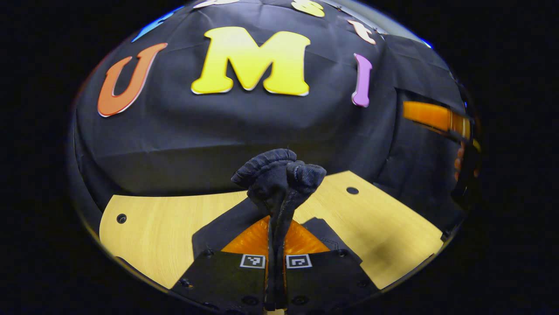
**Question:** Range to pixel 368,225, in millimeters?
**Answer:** About 284mm.

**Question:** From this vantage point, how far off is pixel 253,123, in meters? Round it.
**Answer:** About 0.35m.

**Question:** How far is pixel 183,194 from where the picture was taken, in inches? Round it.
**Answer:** About 14in.

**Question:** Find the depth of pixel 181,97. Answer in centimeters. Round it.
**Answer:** About 25cm.

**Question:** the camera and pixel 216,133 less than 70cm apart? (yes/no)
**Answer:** Yes.

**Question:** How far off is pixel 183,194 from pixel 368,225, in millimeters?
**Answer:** About 555mm.

